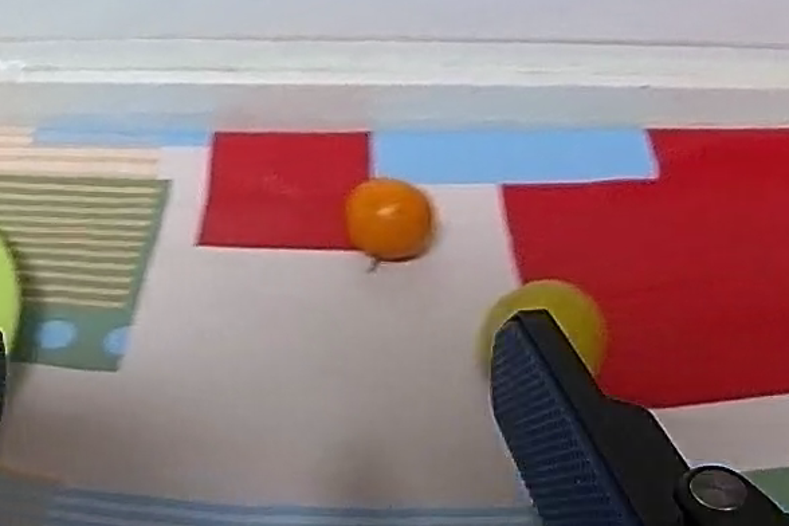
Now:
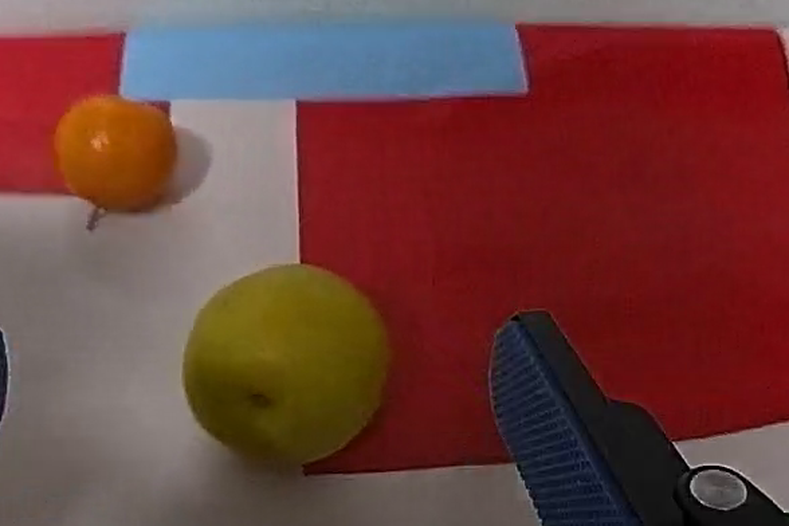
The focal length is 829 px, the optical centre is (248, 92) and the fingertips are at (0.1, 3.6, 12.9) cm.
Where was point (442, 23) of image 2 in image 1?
[594, 128]
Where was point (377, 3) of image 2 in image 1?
[549, 113]
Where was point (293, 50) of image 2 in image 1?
[493, 147]
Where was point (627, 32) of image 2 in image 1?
[723, 133]
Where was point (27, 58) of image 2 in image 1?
[294, 149]
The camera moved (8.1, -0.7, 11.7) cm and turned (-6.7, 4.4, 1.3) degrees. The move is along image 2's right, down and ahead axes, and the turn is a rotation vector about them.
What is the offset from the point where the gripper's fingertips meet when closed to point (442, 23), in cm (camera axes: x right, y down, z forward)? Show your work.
Same point in image 1: (594, 128)
Lens distortion: too large to triangulate
Depth by eye ≈ 33.4 cm
Right of the camera ≈ 8.0 cm
Down from the camera ≈ -2.9 cm
From the fingertips = (right, down, depth) − fingertips = (8.0, -2.9, 33.4) − (0.1, 3.6, 12.9) = (7.9, -6.5, 20.5) cm
If I closed now, would that point be between the fingertips? no
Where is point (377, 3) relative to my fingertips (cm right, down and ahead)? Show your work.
Same point in image 1: (549, 113)
Lens distortion: too large to triangulate
Depth by eye ≈ 33.6 cm
Right of the camera = (x − centre x) × depth ÷ focal length = (377 − 248) × 33.6 ÷ 829 = 5.2 cm
Down from the camera = (y − centre y) × depth ÷ focal length = (3 − 92) × 33.6 ÷ 829 = -3.6 cm
From the fingertips = (right, down, depth) − fingertips = (5.2, -3.6, 33.6) − (0.1, 3.6, 12.9) = (5.1, -7.2, 20.7) cm
If I closed now, would that point be between the fingertips? no
